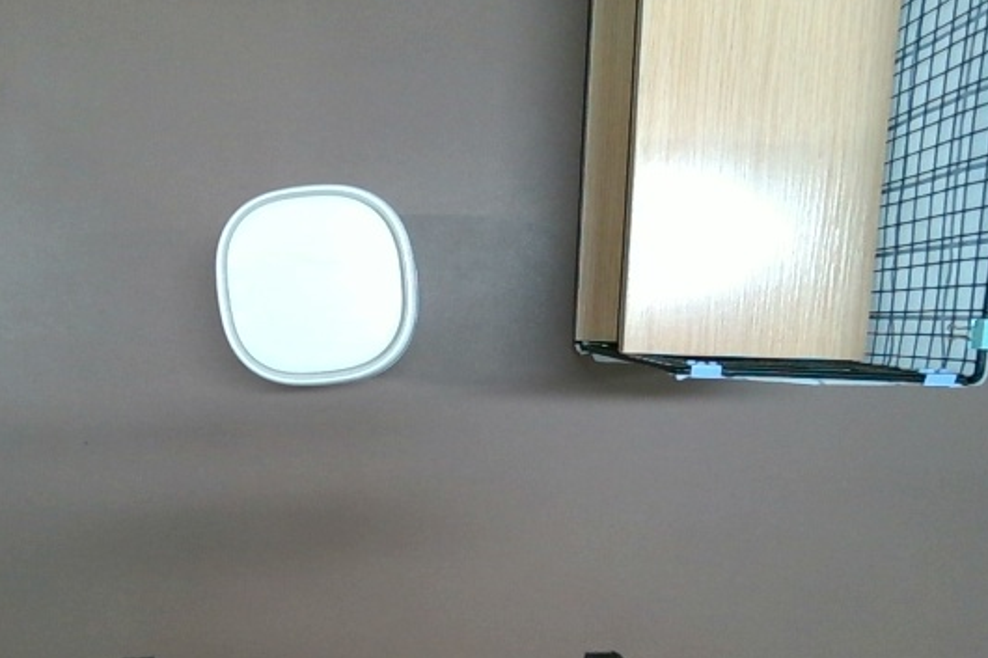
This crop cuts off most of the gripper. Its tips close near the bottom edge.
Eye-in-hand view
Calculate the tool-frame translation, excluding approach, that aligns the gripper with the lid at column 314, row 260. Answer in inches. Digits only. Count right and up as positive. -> -2.5, 4.1
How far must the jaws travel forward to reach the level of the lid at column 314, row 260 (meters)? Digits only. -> 0.333
